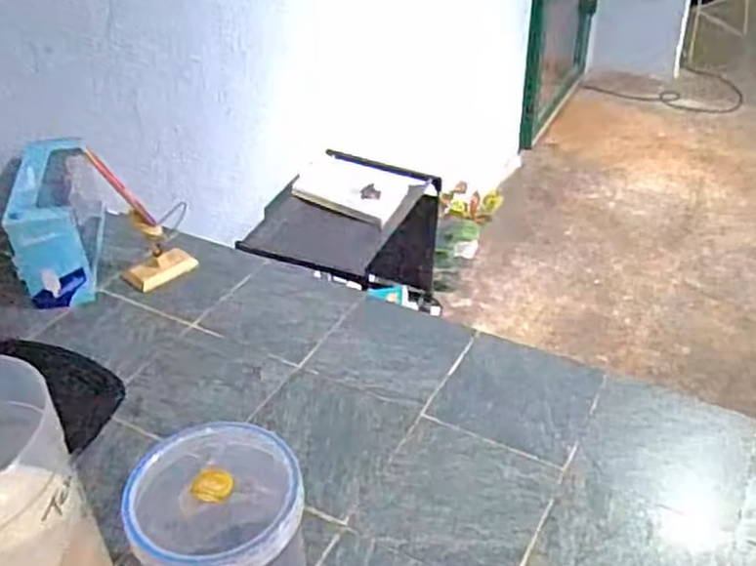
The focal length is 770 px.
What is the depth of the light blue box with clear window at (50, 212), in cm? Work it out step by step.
Opposite edges: (30, 143), (80, 305)
Actual span ≈ 21.8 cm
Span in pixels = √((80 - 30)² + (305 - 143)²) = 170 px
Depth = focal length × actual span / span in pixels = 770 × 21.8 / 170 = 98.7 cm
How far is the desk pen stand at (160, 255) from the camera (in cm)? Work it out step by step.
Opposite edges: (83, 150), (195, 268)
Actual span ≈ 20.2 cm
Span in pixels = √((195 - 83)² + (268 - 150)²) = 163 px
Depth = focal length × actual span / span in pixels = 770 × 20.2 / 163 = 95.4 cm
